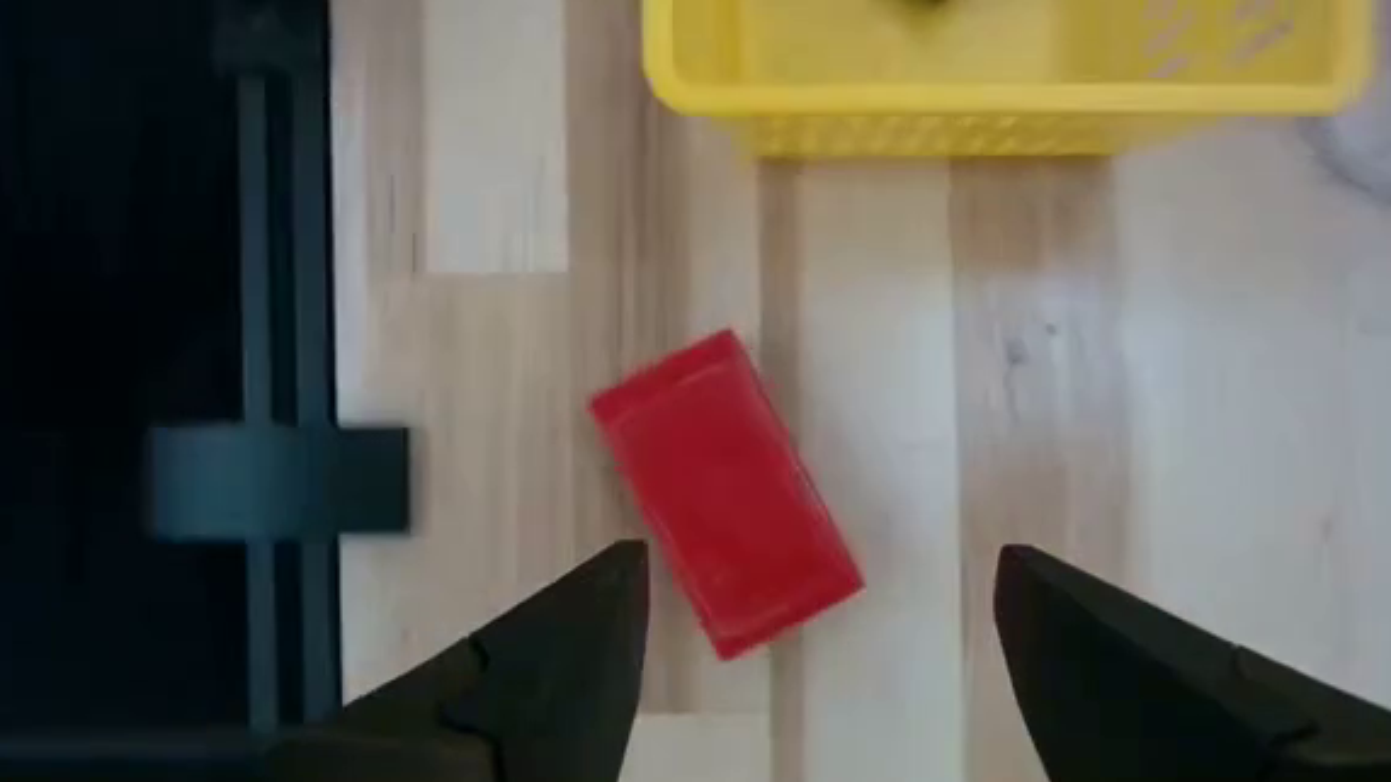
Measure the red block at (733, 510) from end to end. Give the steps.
True size ≈ 6.2 cm
Opposite edges: (656, 362), (793, 625)
Apparent size = √((793 - 656)² + (625 - 362)²) = 297 px
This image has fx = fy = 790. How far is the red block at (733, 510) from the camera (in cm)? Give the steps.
Depth = focal length × true size / apparent size = 790 × 6.2 / 297 = 16.5 cm
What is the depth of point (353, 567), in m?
0.183
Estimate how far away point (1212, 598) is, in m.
0.181
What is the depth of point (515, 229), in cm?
18.3
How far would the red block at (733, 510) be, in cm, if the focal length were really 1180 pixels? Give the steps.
Depth = focal length × true size / apparent size = 1180 × 6.2 / 297 = 24.6 cm
